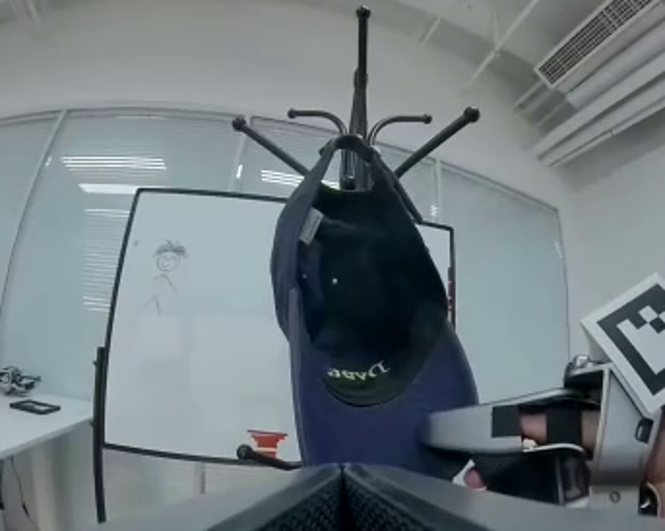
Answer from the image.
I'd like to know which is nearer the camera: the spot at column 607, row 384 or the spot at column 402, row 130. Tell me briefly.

The spot at column 607, row 384, it seems.

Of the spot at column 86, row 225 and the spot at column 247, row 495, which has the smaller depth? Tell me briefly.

The spot at column 247, row 495 is nearer.

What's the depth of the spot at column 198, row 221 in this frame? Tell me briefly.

It's about 0.97 m away.

